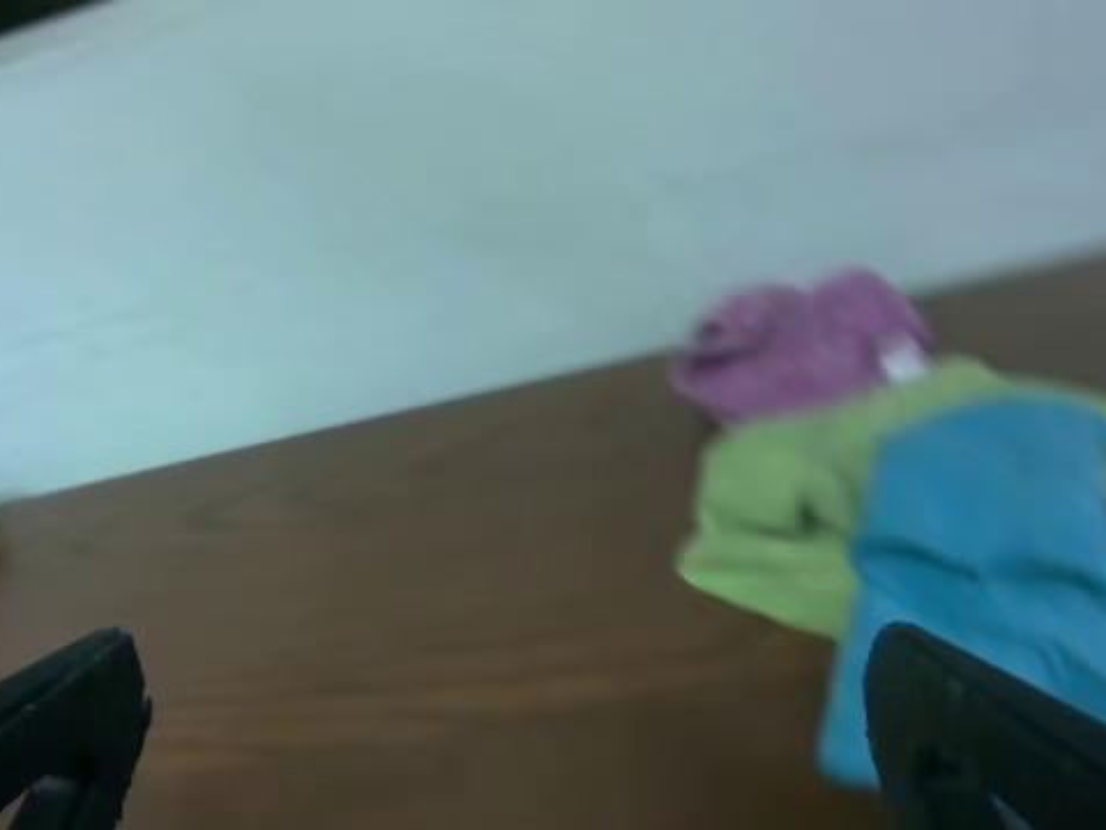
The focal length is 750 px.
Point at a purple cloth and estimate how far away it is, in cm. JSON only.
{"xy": [779, 358], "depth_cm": 49.4}
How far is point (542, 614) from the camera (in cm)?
41.4
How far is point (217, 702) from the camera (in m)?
0.417
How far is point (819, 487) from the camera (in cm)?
38.2
